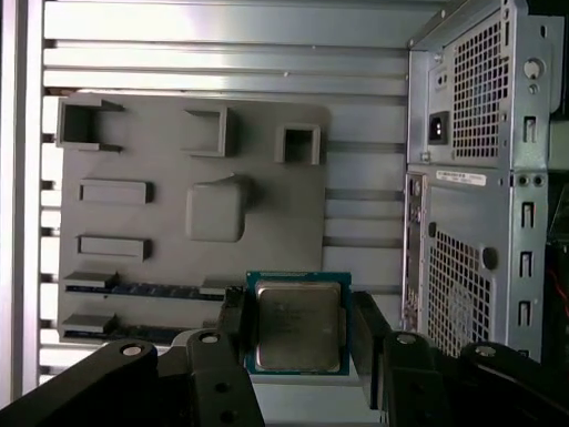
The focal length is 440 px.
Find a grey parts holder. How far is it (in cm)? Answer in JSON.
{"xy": [190, 193], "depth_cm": 22.5}
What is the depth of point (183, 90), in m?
0.368
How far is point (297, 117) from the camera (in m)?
0.363
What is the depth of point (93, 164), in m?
0.365
